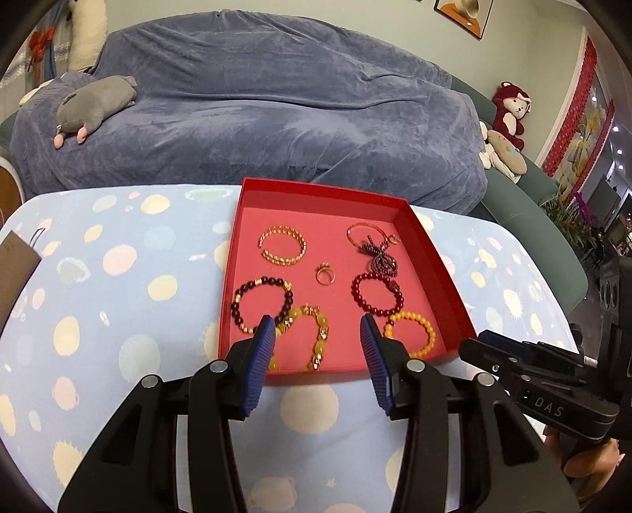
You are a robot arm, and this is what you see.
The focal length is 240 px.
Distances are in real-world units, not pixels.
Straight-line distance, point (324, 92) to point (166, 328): 112.5 centimeters.
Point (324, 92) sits 93.6 centimeters from the camera.
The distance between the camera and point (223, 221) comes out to 30.1 centimeters.
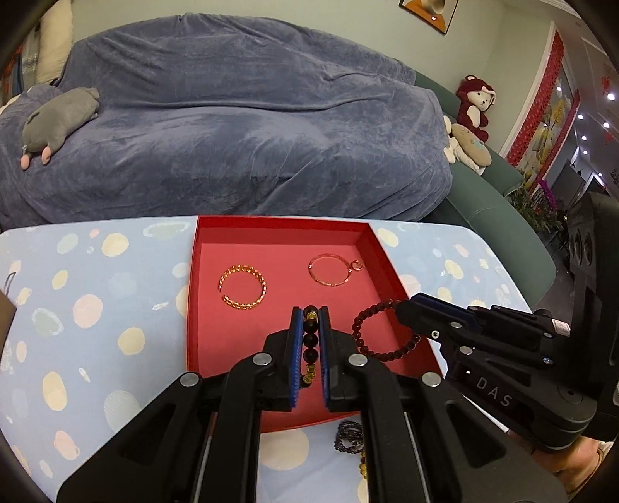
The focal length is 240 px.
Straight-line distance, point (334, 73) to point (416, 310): 127.1 centimeters.
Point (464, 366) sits 8.2 centimeters from the camera.
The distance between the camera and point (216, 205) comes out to 74.6 centimeters.
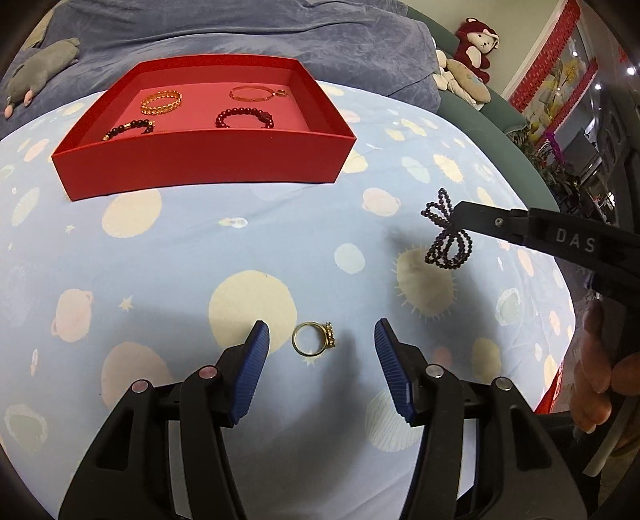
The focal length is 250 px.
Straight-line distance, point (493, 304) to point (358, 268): 15.6 centimeters.
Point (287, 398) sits 11.6 centimeters from the camera.
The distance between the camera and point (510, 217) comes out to 10.5 centimeters.
